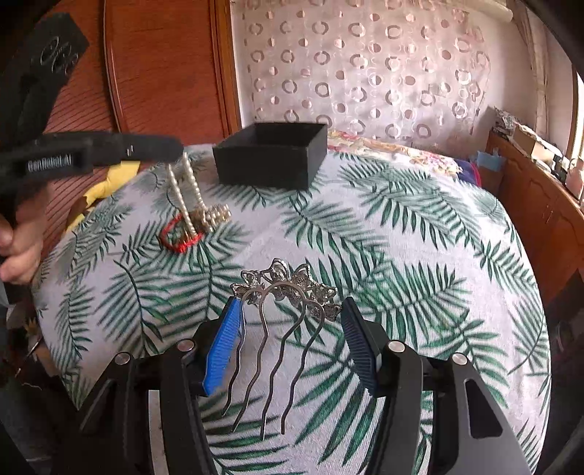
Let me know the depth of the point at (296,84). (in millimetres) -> Close to 1709 mm.
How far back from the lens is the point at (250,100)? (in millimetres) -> It's about 1957 mm away.
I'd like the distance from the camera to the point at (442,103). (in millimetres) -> 1292 mm from the camera.
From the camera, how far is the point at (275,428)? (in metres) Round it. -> That's 0.10 m.
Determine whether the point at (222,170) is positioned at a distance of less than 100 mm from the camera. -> no
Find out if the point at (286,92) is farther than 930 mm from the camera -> yes
